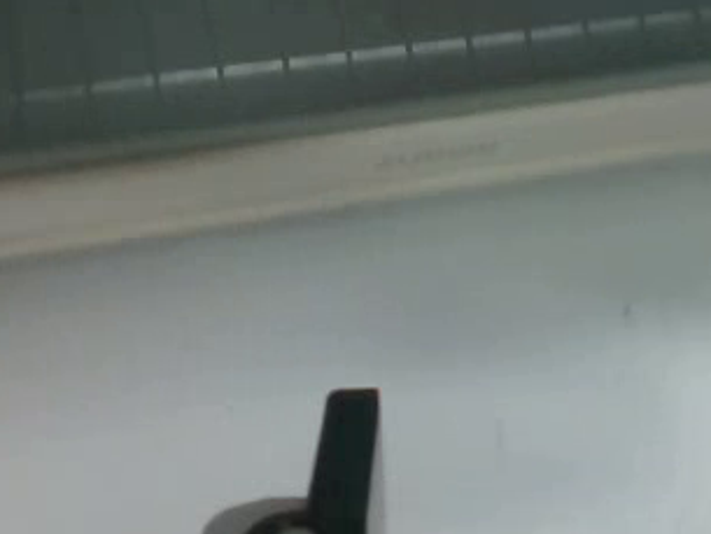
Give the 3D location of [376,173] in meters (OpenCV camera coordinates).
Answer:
(0.007, -0.033, 0.501)

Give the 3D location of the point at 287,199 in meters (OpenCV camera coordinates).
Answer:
(-0.024, -0.024, 0.505)

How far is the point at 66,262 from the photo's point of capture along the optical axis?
1.749 ft

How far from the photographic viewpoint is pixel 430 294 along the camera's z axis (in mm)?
540

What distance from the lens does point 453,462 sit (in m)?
0.517

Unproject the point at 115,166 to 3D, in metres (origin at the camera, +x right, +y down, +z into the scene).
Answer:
(-0.077, -0.033, 0.462)

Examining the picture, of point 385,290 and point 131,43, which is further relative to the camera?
point 385,290

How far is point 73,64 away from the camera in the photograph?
1.358 ft

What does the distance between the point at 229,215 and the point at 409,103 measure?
0.080 m

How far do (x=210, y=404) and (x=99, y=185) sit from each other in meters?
0.097

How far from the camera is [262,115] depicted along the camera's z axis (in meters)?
0.462

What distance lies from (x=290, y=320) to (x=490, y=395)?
80 millimetres

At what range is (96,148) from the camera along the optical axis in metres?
0.454

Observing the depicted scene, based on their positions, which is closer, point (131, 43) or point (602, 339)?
point (131, 43)

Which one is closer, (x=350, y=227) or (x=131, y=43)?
(x=131, y=43)

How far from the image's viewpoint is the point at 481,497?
51.3cm

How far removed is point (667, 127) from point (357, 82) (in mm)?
129

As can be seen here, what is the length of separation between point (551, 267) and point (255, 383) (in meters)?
0.123

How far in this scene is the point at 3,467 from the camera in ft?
1.656

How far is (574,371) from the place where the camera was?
53.4 cm

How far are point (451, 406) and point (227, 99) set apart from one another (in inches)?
5.89
